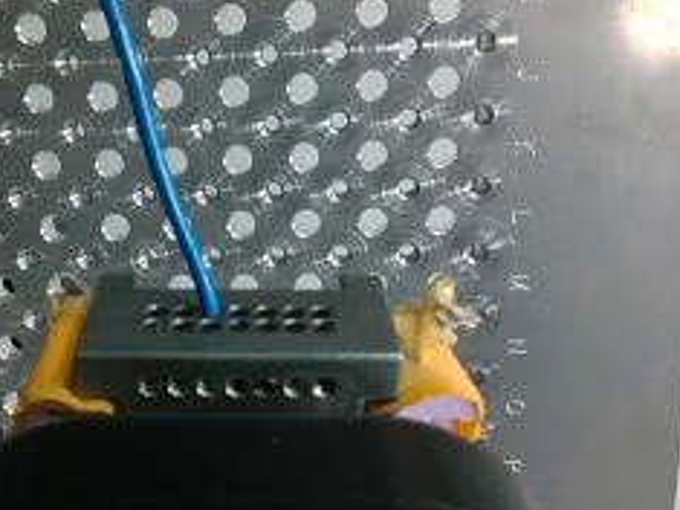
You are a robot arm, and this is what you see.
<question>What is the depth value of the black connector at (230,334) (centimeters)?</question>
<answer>12.3 centimeters</answer>
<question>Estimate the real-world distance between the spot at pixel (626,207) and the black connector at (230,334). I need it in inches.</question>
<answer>6.8 inches</answer>
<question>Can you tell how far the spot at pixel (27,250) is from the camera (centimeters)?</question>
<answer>27.0 centimeters</answer>
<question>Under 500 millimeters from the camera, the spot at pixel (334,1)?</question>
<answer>yep</answer>
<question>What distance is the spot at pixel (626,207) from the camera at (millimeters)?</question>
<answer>263 millimeters</answer>
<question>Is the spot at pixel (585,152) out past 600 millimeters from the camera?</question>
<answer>nope</answer>
